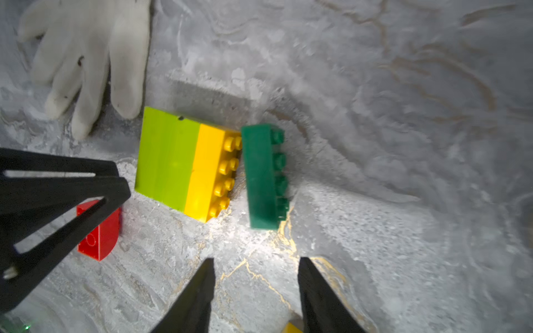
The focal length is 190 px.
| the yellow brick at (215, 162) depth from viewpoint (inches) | 5 |
